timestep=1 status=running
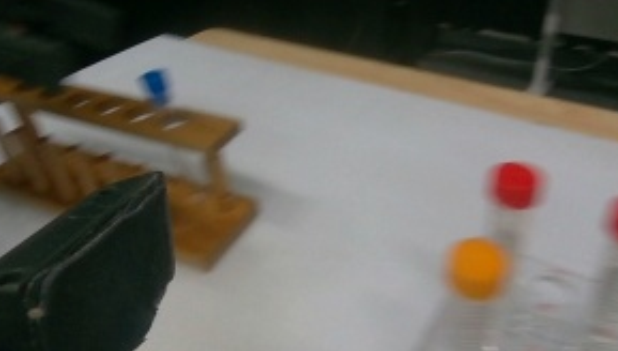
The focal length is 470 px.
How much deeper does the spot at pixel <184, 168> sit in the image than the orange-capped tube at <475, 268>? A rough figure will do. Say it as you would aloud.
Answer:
Twenty-eight centimetres
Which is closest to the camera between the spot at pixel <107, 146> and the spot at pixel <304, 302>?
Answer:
The spot at pixel <304, 302>
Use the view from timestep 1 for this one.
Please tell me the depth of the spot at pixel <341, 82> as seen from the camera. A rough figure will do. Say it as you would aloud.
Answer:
Fifty-four centimetres
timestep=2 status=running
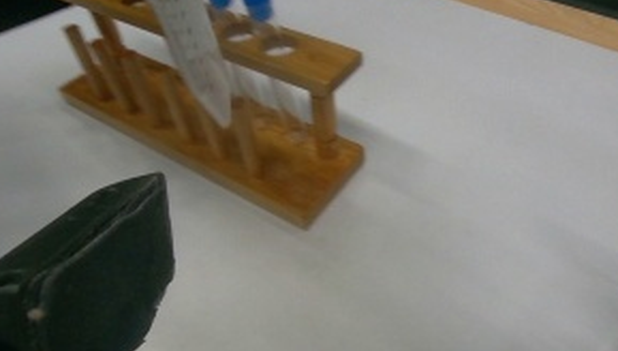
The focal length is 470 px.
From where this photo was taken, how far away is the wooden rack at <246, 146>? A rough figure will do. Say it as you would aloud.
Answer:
Twenty-seven centimetres
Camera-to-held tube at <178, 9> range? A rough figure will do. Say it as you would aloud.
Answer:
Sixteen centimetres
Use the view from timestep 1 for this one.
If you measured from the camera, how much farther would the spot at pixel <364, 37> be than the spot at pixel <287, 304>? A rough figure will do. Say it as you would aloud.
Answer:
One hundred thirty-six centimetres
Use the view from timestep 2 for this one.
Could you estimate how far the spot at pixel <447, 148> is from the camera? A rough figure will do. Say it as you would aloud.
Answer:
Thirty-one centimetres
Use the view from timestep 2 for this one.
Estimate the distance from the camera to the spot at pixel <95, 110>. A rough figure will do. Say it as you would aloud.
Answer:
Thirty-six centimetres
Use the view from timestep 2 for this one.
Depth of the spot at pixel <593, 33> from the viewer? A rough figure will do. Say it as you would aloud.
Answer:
Forty-three centimetres
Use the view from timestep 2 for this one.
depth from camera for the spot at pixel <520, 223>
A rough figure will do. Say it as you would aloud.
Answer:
Twenty-seven centimetres
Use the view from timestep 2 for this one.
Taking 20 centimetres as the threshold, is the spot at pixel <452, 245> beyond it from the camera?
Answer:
Yes
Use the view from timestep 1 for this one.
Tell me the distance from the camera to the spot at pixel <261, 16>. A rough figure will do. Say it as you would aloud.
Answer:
One hundred seventy-two centimetres
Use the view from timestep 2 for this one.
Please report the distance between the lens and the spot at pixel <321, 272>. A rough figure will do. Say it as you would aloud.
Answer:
Twenty-six centimetres
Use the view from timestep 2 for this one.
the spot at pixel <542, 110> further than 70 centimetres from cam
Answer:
No
